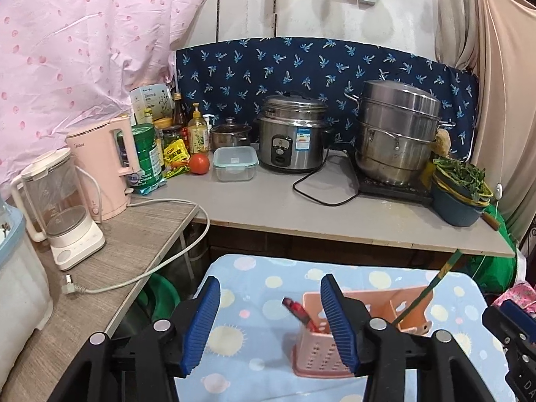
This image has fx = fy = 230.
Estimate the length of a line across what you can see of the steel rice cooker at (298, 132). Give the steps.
Physical size ≈ 23.8 cm
Edges: (259, 132), (328, 133)
Size in the image = sqrt((328 - 259)^2 + (133 - 132)^2) = 69 px
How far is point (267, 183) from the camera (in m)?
0.75
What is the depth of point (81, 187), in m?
0.42
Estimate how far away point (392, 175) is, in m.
0.66
